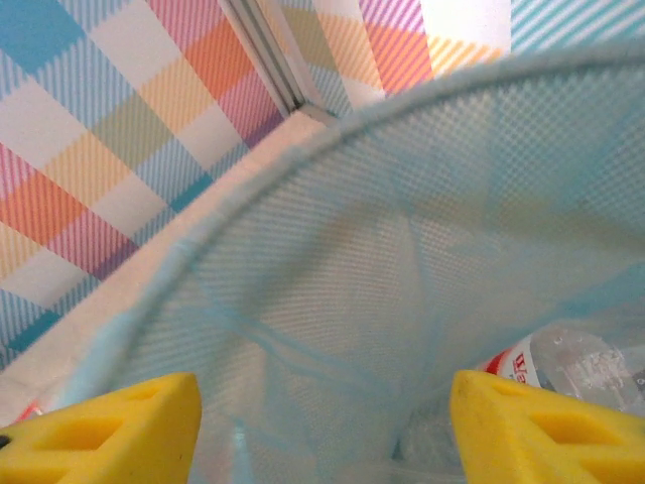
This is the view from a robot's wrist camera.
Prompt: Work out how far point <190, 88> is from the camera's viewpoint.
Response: 60.9cm.

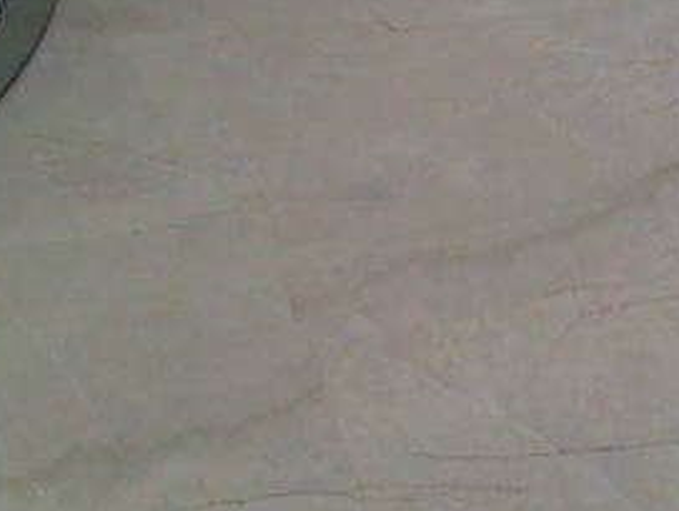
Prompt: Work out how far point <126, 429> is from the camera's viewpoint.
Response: 20.1cm.

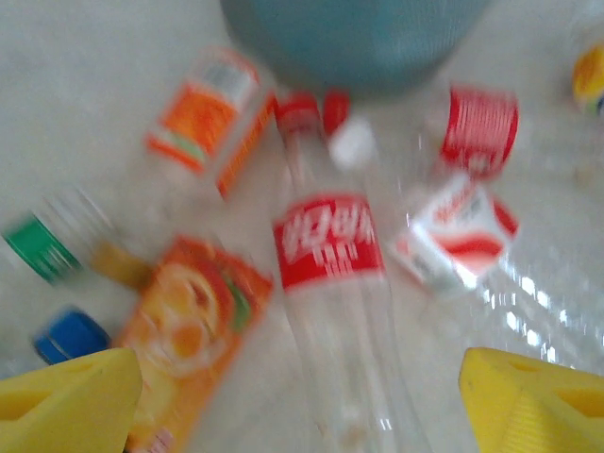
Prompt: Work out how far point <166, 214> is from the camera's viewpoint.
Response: 25.2cm.

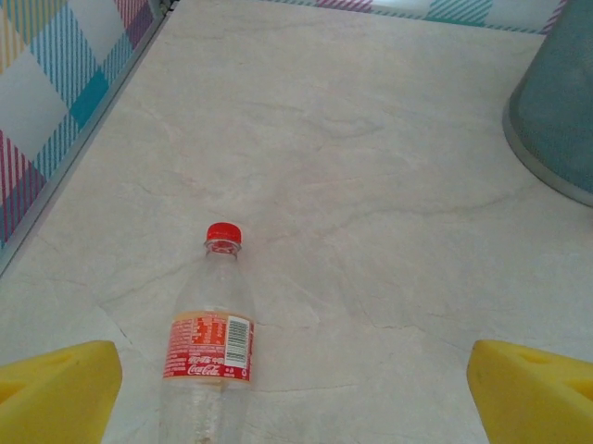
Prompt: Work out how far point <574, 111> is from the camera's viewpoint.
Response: 33.1cm.

